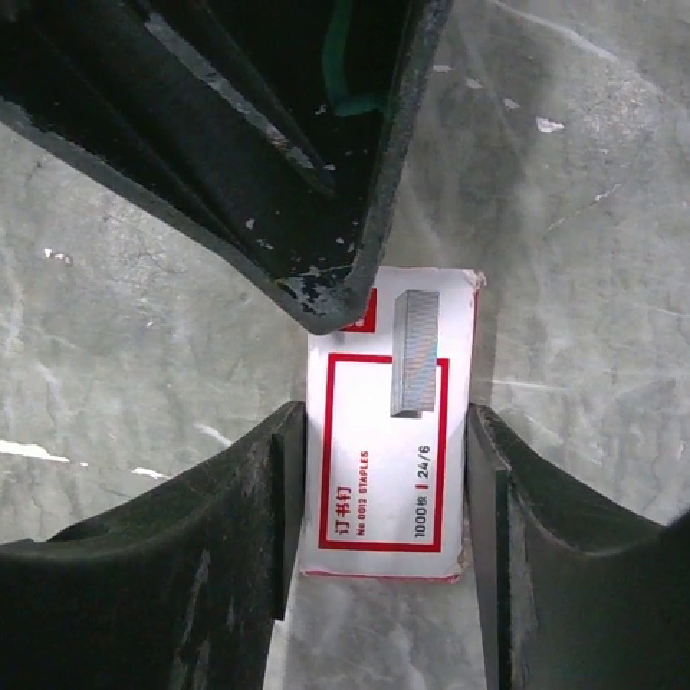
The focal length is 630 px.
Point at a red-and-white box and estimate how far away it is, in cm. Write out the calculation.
Pixel: (384, 460)
Edges: (376, 577), (399, 269)
Span in the image = sqrt((399 - 376)^2 + (577 - 269)^2) = 309 px
Real span ≈ 6.9 cm
Depth = focal length * real span / span in the image = 630 * 6.9 / 309 = 14.1 cm
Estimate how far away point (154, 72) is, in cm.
8.7
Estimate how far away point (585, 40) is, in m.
0.157
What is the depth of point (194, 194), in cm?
10.1
